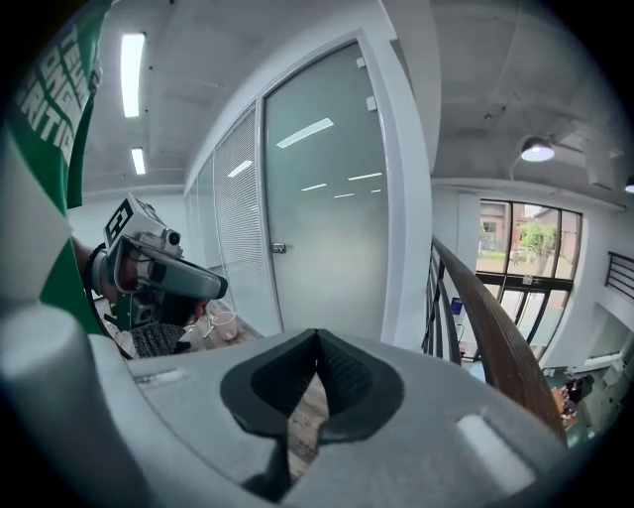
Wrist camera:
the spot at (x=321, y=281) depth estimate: 88.3 cm.
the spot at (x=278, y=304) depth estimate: 122.0 cm.
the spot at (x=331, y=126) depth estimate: 64.2 cm.
